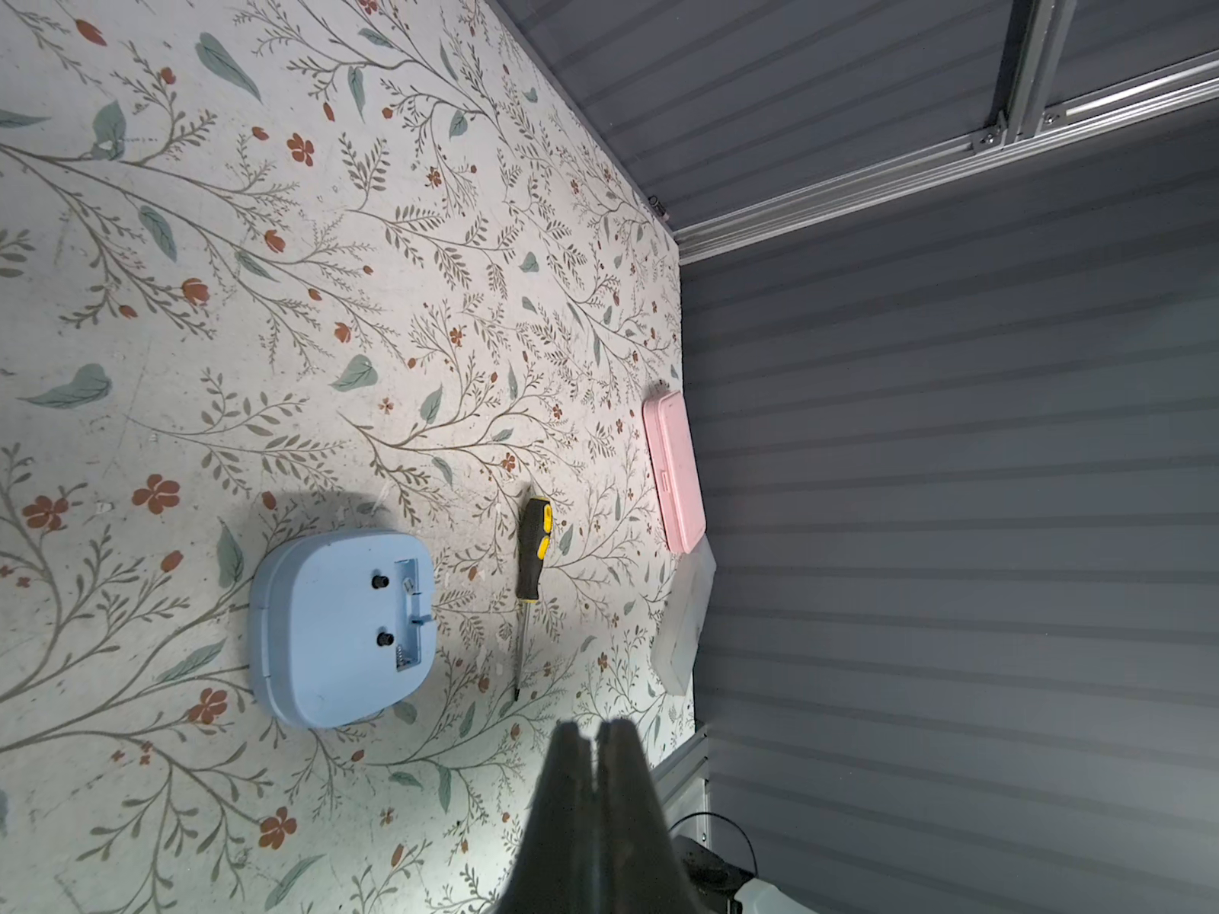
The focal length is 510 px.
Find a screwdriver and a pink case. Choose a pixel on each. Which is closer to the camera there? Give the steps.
Screwdriver: pixel (535, 531), depth: about 42.5 cm
Pink case: pixel (667, 420), depth: about 66.1 cm
Comparison: 42.5 < 66.1
Closer: screwdriver
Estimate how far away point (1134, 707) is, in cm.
52.4
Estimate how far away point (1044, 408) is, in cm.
59.2
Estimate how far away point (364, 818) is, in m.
0.298
